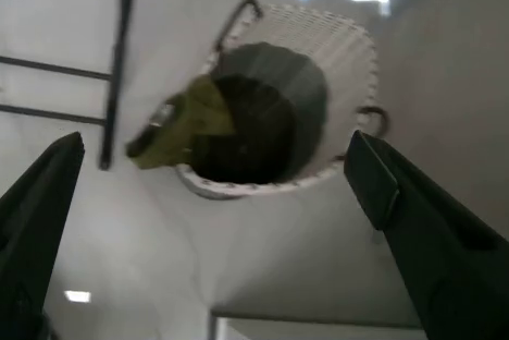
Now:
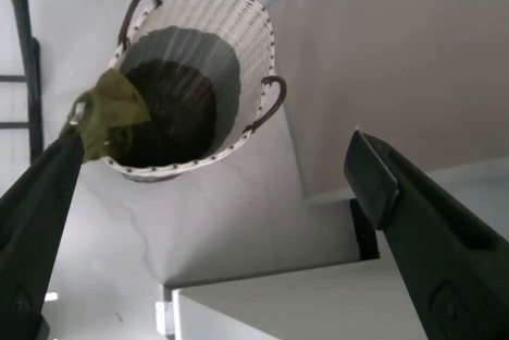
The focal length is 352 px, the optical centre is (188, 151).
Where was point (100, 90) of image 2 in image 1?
[192, 94]
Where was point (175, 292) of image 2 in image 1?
[222, 321]
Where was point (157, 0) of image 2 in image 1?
[257, 12]
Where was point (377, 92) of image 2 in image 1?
[484, 142]
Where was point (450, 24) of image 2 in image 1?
out of view
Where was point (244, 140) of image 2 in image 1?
[334, 170]
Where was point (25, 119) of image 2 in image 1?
[102, 116]
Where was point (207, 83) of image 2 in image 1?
[287, 107]
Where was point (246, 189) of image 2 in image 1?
[311, 225]
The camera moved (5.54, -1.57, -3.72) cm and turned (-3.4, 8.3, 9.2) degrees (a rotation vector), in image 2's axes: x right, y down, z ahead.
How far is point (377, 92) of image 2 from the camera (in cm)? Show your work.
Match in image 1: (484, 142)
Lens distortion: too large to triangulate
Depth ≈ 101.0 cm
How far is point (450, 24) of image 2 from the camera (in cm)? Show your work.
Match in image 1: out of view, so can't triangulate
Depth ≈ 83.4 cm
